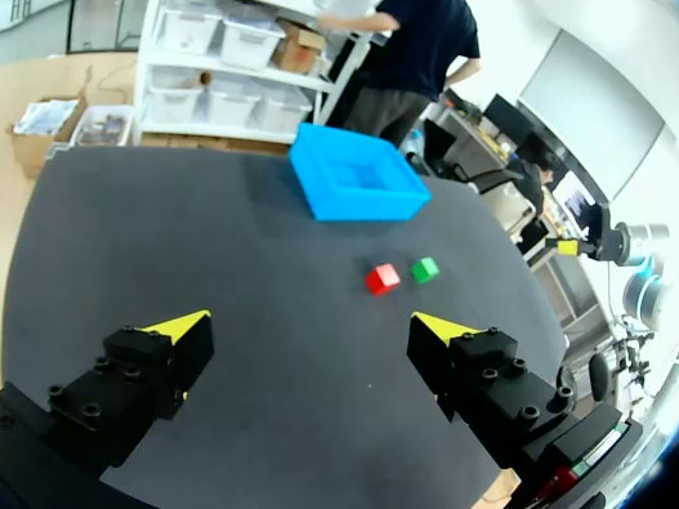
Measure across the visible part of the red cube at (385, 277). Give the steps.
True size ≈ 4.4 cm
Opposite edges: (367, 286), (396, 272)
Size in the image = √((396 − 367)² + (286 − 272)²) = 32 px
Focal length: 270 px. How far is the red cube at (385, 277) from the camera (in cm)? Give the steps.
Depth = focal length × true size ÷ size in the image = 270 × 4.4 ÷ 32 = 37.1 cm
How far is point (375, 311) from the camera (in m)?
0.339
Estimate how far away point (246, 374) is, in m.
0.221
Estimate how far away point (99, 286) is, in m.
0.203
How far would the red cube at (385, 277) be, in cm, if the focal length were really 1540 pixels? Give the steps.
Depth = focal length × true size ÷ size in the image = 1540 × 4.4 ÷ 32 = 211.8 cm
